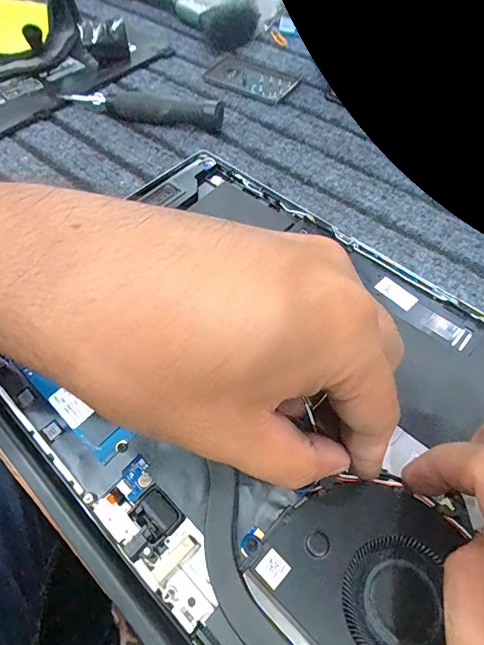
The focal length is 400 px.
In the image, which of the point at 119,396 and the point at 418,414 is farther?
the point at 418,414

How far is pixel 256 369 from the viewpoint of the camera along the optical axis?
3.70 inches

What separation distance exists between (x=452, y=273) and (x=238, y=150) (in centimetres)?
18.0

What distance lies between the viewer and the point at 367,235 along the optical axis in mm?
259

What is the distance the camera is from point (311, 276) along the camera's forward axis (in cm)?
9.8

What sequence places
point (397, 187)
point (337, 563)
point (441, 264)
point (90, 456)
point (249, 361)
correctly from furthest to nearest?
1. point (397, 187)
2. point (441, 264)
3. point (90, 456)
4. point (337, 563)
5. point (249, 361)

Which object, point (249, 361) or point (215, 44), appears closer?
point (249, 361)

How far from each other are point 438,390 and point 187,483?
126 mm

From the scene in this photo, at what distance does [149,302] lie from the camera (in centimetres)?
9.1

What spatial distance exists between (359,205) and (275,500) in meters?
0.20

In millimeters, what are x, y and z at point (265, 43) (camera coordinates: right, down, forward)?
(23, -276, 393)

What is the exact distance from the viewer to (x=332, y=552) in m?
0.15

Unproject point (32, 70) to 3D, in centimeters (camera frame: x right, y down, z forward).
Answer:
(-19.3, -23.2, 36.6)

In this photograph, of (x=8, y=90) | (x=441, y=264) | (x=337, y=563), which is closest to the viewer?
(x=337, y=563)

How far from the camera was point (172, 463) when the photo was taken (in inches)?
6.94

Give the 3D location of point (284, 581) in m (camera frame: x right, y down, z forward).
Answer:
(0.016, 0.098, 0.150)

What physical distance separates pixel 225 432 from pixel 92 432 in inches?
3.96

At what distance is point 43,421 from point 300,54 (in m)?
0.39

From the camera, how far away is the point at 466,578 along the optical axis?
0.396 feet

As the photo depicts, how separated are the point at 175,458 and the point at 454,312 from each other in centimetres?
16.2

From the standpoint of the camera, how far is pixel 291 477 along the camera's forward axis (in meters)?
0.13

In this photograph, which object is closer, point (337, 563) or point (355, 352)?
point (355, 352)

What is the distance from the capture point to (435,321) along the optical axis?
211 millimetres
